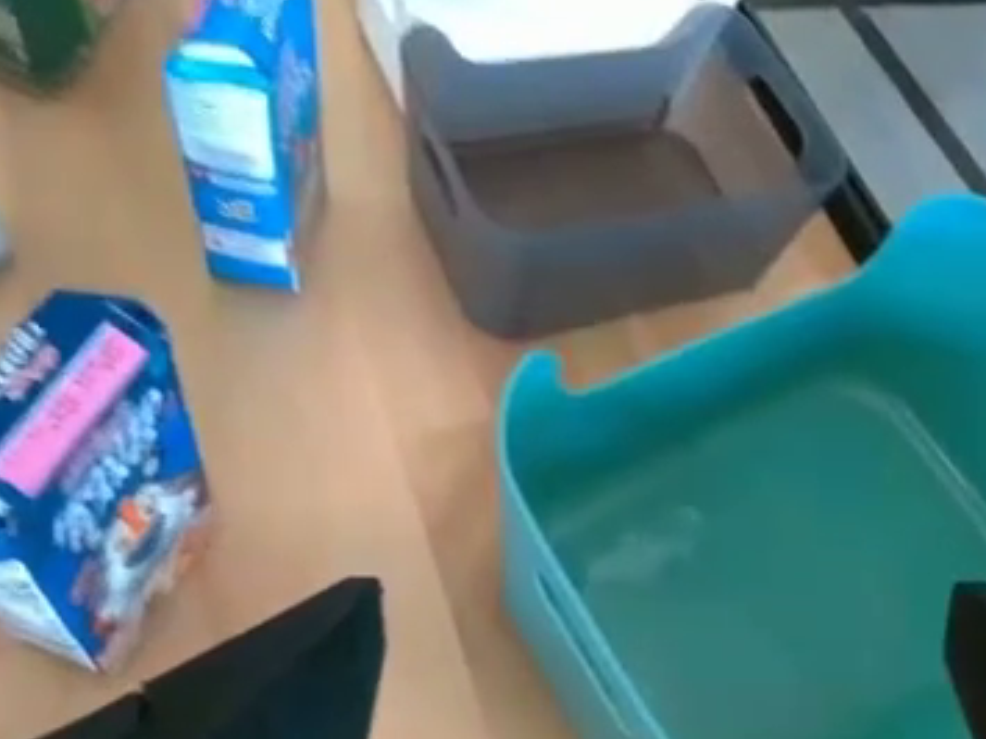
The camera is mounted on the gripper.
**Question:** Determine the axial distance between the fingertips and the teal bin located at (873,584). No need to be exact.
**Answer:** 28cm.

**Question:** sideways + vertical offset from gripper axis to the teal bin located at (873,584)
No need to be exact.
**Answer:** 12cm right, 14cm down.

